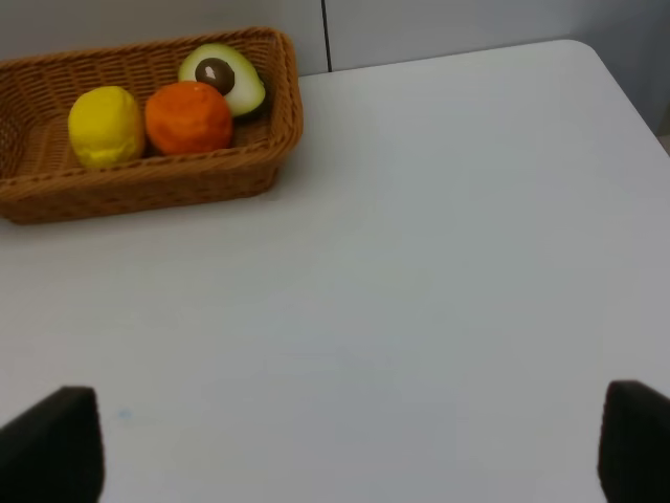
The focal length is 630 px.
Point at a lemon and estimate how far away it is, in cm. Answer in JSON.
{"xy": [105, 126], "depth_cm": 52.0}
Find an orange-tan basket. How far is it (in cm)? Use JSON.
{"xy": [136, 188], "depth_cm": 51.1}
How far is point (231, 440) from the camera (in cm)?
40.2
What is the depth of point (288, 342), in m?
0.448
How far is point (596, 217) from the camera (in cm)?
50.0
